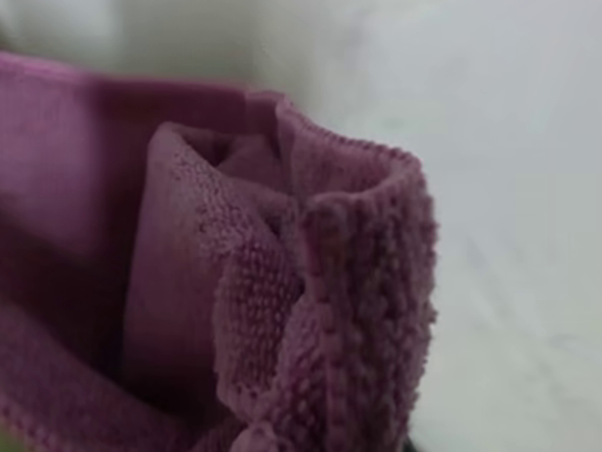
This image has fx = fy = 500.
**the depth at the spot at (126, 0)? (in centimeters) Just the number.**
24.2

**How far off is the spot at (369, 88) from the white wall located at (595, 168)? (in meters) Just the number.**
0.102

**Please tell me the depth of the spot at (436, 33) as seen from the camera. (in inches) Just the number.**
7.6

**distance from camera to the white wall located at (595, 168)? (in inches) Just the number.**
8.0

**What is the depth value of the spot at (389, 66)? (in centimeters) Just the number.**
21.2

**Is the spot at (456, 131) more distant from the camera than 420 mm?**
no

